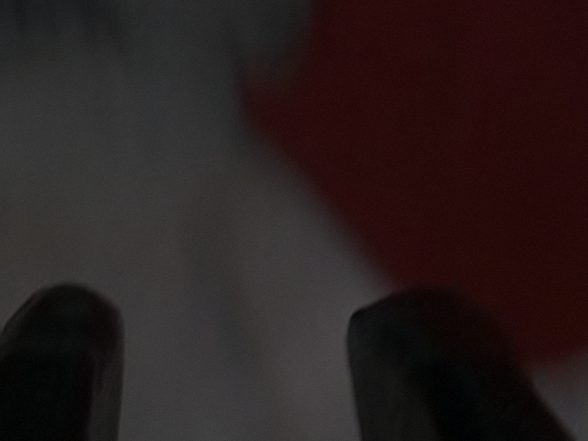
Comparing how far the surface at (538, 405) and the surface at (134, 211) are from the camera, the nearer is the surface at (538, 405).
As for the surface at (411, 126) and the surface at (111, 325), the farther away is the surface at (411, 126).
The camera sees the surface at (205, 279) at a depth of 24.9 inches.
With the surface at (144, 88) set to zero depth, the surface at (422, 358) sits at -24.1 inches.
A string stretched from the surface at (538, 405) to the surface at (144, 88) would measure 25.7 inches.
